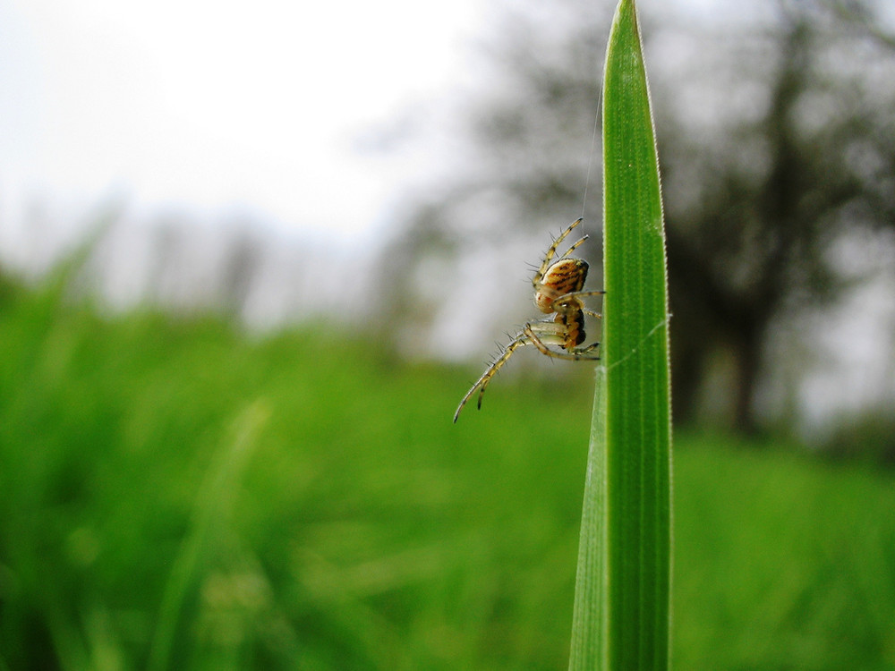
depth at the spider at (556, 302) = 2 inches.
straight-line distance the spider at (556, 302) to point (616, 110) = 1 inch.
